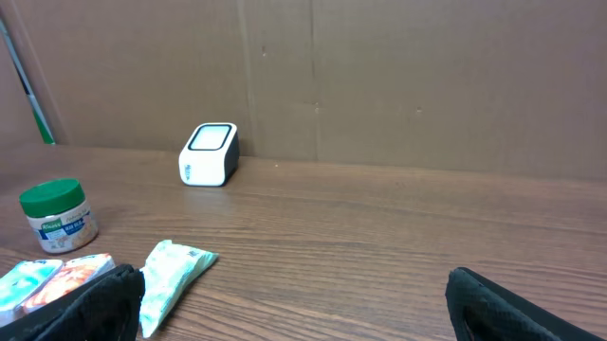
**fingertips to the teal packet at pixel column 177, row 261 under 0.5 meters?
a) Yes
b) No**
a

**Find the left/right offset of the green cap at pixel column 53, row 197 relative to the tips of the gripper.
a) left 0.315 meters
b) right 0.315 meters**
a

